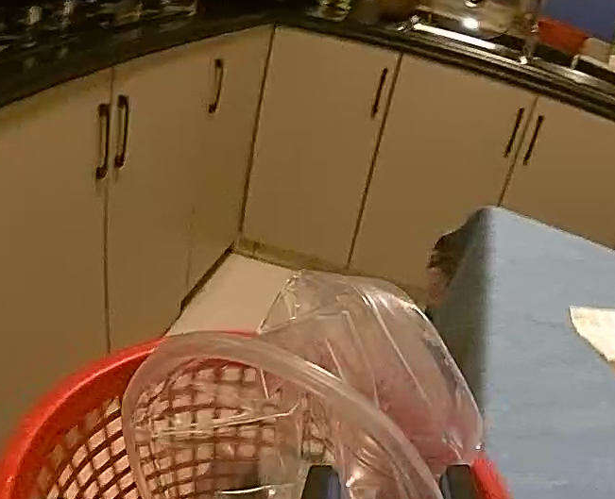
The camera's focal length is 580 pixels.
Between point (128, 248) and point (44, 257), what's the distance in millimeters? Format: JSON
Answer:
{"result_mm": 298}
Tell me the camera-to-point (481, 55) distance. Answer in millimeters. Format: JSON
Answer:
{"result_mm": 1456}
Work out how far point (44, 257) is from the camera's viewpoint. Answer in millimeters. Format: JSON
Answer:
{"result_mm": 827}
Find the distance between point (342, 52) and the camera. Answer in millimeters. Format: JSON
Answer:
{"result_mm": 1494}
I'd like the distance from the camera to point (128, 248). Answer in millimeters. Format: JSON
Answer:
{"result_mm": 1121}
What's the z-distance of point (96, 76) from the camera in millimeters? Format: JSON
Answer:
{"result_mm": 825}
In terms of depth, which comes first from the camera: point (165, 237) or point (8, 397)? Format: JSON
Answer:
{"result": "point (8, 397)"}
